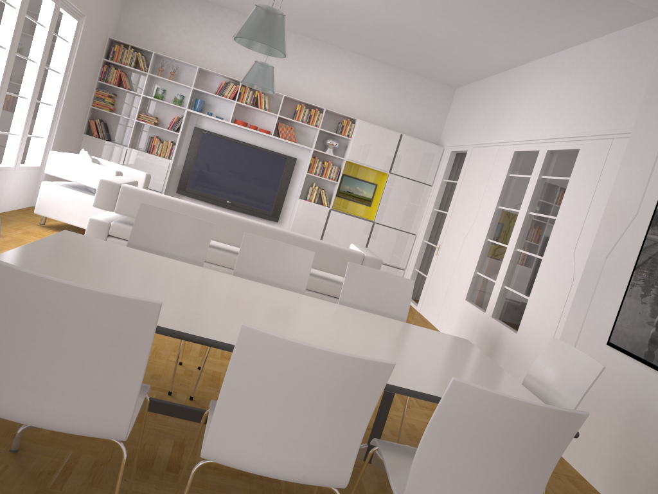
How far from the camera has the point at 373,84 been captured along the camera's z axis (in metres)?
9.26

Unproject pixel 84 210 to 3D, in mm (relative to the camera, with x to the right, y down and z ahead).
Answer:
(-2661, -272, 6202)

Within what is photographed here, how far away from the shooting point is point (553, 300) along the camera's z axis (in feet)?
16.5

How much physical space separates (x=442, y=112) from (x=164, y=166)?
4.57 m

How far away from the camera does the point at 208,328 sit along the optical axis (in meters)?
2.15

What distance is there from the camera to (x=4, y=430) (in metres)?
2.38

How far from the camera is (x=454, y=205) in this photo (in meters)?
8.02

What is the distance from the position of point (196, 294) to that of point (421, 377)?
3.49ft

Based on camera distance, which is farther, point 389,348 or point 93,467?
point 389,348

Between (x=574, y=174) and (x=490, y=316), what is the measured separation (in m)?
1.73

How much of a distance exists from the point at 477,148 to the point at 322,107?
2.71m

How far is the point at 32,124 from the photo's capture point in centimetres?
664

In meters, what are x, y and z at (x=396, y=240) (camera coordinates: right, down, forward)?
(1.09, 0.09, 9.25)

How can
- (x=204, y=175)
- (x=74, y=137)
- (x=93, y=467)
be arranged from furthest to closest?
(x=204, y=175), (x=74, y=137), (x=93, y=467)

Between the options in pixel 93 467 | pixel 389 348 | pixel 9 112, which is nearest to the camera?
pixel 93 467

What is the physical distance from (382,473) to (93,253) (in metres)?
1.86

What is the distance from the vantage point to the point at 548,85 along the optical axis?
6290 mm

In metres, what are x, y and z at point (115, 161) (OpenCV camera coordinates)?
(-3.19, -1.11, 8.53)

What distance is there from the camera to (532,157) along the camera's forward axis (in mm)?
6280

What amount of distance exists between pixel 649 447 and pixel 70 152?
773 centimetres

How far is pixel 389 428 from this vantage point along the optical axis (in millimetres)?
3643

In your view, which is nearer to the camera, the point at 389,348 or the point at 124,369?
the point at 124,369
